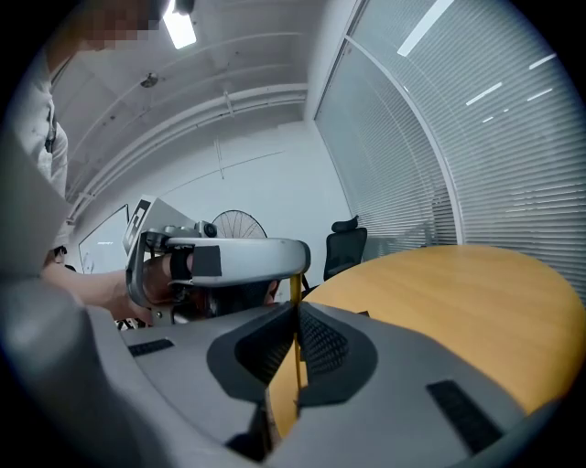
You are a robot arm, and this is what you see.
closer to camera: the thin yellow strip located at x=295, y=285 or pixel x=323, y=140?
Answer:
That would be the thin yellow strip located at x=295, y=285.
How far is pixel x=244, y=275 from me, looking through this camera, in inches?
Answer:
It's about 3.2 inches away.
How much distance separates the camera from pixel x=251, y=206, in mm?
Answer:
Around 1624 millimetres.
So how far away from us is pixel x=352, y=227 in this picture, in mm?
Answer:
1328 millimetres or so.
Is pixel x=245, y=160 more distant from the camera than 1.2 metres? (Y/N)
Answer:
Y
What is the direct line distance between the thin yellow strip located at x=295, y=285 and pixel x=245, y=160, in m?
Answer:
About 1.936 metres, straight-line.
